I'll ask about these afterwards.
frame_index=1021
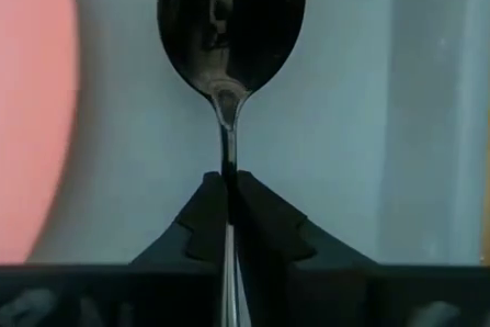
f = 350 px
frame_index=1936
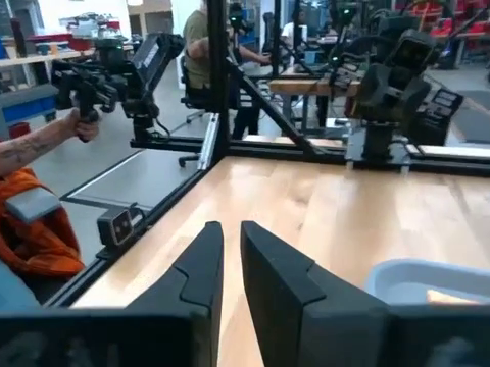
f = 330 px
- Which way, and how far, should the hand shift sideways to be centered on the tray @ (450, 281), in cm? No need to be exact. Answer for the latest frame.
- right by 27 centimetres
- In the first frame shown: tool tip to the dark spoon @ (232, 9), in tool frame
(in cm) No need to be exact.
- left by 0 centimetres, up by 5 centimetres and forward by 1 centimetre
